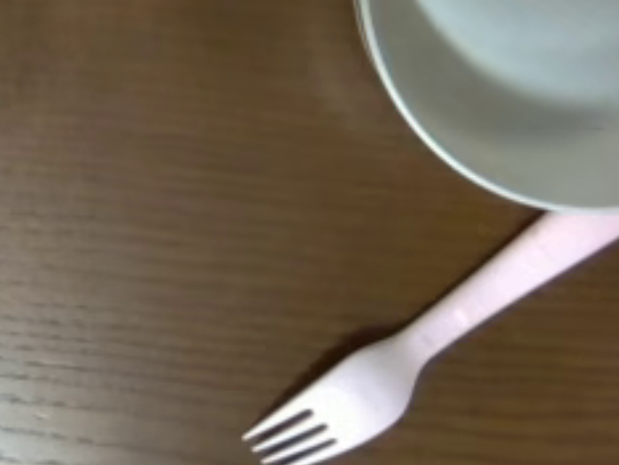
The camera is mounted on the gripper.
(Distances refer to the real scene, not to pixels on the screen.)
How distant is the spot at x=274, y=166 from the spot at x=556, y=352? roughly 4.1 inches
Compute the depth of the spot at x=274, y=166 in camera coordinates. Roughly 10.1 inches.
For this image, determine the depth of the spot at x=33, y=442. The camera is 10.0 inches from the spot at x=33, y=442.
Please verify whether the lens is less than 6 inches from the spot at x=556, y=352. no
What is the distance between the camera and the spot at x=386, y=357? About 10.5 inches.
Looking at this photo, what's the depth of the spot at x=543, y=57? Around 10.4 inches.
